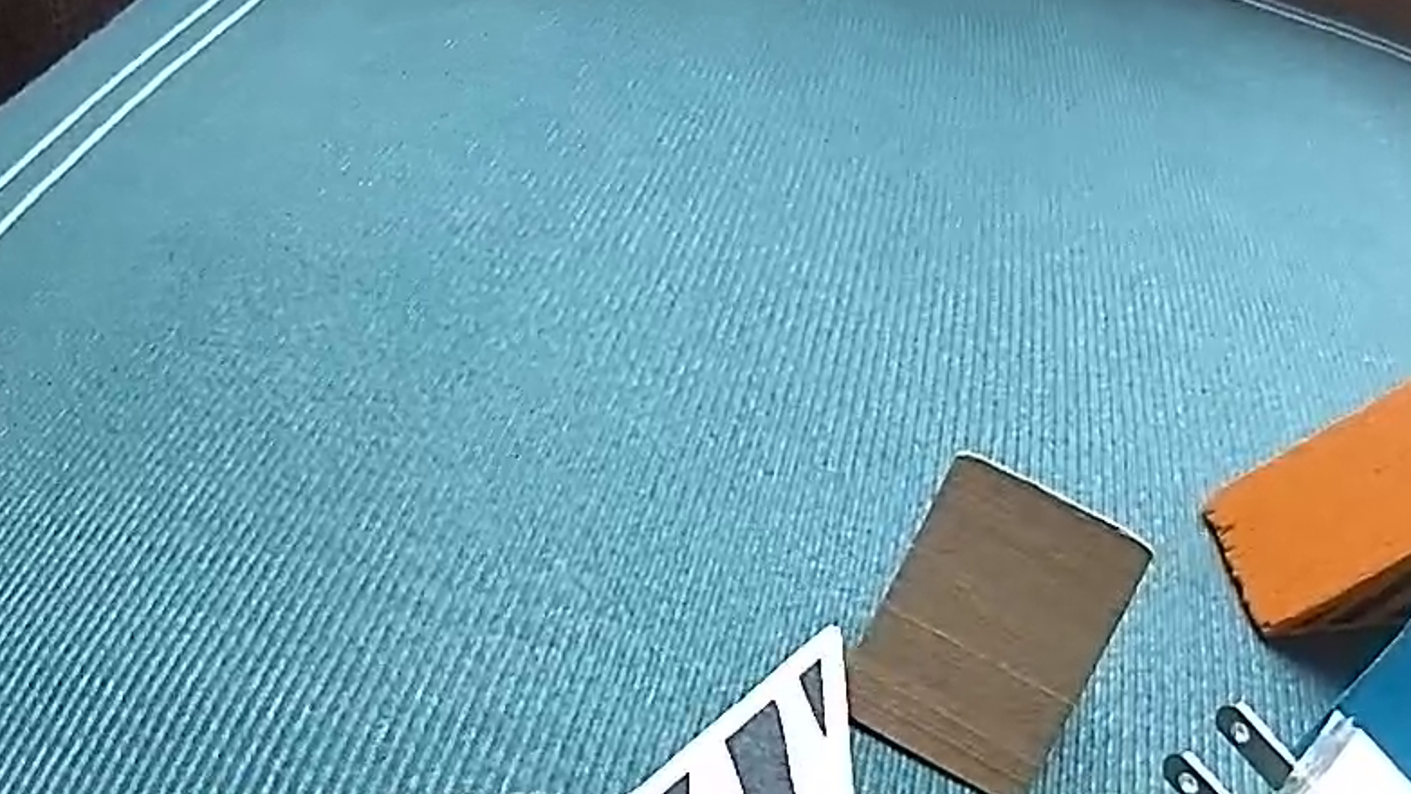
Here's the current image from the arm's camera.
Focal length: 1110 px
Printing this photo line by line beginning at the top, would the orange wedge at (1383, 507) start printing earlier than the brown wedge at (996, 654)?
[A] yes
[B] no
A

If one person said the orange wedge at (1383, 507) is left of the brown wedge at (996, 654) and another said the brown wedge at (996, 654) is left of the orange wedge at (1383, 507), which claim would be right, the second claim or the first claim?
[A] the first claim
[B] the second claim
B

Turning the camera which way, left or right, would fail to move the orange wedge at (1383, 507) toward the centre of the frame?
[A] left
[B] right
A

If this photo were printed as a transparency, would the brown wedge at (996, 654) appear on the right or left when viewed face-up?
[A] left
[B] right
B

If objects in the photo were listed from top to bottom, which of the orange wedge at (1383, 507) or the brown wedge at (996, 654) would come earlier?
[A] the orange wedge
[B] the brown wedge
A

